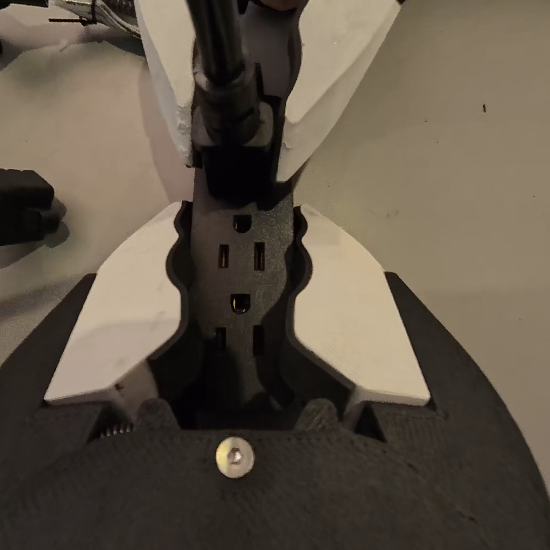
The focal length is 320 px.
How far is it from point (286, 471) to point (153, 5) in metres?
0.113

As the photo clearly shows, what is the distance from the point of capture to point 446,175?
0.159 metres

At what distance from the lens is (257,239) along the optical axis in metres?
0.115

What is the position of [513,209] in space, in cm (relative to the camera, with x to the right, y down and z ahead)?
(11.0, -3.3, 16.0)

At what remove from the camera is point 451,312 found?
15.1cm

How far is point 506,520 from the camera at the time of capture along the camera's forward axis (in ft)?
0.181

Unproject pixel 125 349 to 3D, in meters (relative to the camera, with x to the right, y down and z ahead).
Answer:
(-0.033, 0.016, 0.071)

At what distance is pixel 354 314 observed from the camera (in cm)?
8.3

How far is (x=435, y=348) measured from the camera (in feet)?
0.254

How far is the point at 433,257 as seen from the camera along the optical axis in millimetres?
153

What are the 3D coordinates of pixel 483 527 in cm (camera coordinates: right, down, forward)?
(2.9, 3.5, 5.4)

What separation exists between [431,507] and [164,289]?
0.221 feet

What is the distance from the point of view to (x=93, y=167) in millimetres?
142

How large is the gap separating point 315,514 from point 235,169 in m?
0.083

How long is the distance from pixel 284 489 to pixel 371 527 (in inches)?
0.47

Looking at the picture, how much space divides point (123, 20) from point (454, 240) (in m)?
0.192

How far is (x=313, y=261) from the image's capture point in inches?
3.85
